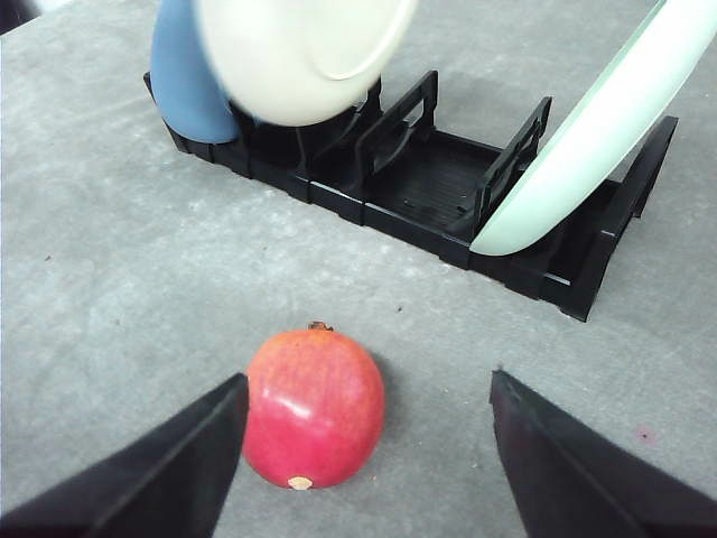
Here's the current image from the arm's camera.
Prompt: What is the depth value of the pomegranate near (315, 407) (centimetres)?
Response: Relative to the camera, the pomegranate near (315, 407) sits at a depth of 23.5 cm.

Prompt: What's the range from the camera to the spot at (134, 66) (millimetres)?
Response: The range from the camera to the spot at (134, 66) is 620 mm.

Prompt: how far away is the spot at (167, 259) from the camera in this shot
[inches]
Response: The spot at (167, 259) has a depth from the camera of 15.8 in.

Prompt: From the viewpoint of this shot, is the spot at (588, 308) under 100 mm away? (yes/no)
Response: No

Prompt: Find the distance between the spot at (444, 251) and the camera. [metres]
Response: The spot at (444, 251) has a depth from the camera of 0.361 m.

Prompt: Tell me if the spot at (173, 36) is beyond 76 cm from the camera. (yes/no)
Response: No

